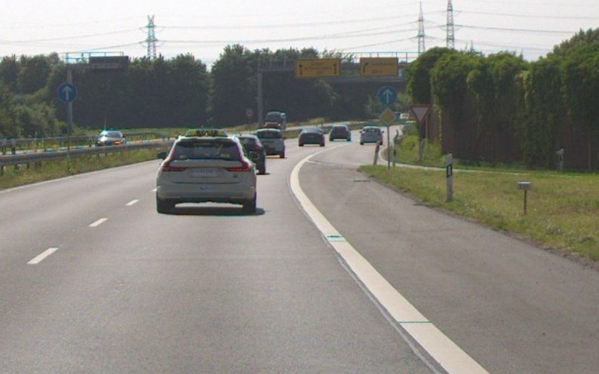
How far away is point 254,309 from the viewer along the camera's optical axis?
2291 centimetres

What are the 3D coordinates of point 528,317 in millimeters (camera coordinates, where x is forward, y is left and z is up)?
(22193, -1957, -1110)

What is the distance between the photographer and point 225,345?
1900 cm

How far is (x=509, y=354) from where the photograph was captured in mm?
18363

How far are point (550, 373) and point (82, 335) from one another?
4256 mm

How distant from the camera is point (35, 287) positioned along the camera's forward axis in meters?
26.1

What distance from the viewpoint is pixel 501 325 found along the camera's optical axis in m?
20.9

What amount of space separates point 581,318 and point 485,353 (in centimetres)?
371

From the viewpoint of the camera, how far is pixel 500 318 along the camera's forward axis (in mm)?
21846

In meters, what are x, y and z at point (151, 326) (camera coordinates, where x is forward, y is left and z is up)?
(20.64, 1.18, -1.10)

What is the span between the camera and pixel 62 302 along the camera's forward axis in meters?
23.8

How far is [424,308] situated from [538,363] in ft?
18.3

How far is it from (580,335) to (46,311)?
16.4ft

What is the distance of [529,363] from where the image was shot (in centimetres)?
1761

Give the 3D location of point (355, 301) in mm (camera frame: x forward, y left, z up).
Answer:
(24145, -524, -1064)

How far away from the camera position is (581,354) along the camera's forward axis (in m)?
18.4
